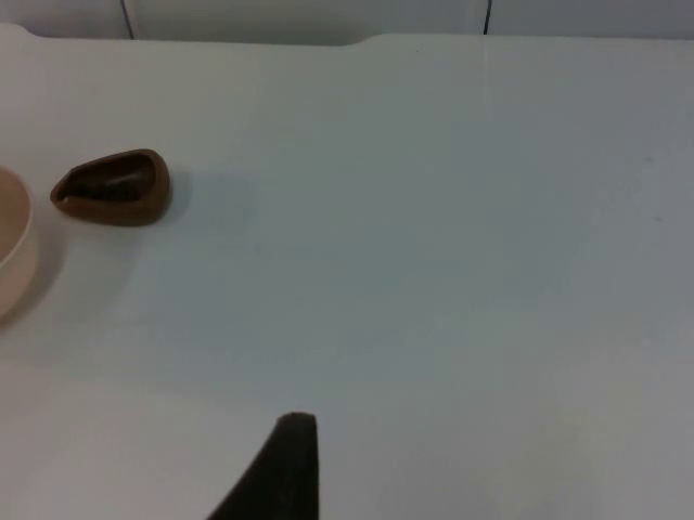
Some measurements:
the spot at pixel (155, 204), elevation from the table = 19 millimetres
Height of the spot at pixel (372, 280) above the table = 0 millimetres
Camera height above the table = 385 millimetres
